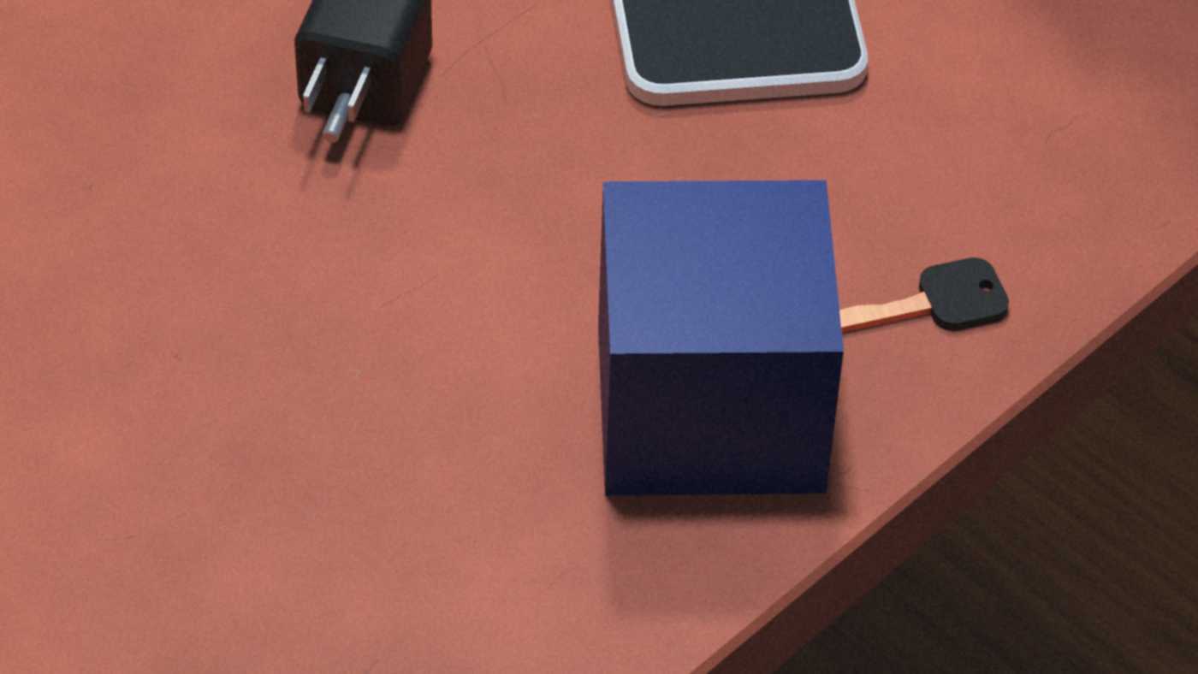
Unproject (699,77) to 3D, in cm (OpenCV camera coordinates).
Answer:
(2.8, -7.3, 92.5)

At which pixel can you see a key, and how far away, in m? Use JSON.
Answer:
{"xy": [942, 299], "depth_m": 0.880}

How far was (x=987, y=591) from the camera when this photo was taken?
166.3cm

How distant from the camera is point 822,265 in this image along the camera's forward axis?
0.816 meters

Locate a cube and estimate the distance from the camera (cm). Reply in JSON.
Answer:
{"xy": [718, 337], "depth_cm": 80.0}

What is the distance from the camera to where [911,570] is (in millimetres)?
1670

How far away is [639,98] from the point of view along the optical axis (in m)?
0.928

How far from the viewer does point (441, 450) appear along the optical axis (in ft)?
2.781

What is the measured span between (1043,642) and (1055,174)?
0.760 m

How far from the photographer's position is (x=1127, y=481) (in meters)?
1.710

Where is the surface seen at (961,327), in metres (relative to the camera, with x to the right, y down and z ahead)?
(0.096, -0.003, 0.877)

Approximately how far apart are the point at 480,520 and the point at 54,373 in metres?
0.121

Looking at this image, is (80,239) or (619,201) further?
(80,239)

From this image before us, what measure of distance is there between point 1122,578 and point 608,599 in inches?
35.14

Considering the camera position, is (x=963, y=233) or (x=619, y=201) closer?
(x=619, y=201)

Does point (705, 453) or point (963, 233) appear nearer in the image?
point (705, 453)

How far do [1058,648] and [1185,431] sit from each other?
0.160 meters

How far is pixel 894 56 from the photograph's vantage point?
3.096ft

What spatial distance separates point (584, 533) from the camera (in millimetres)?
831
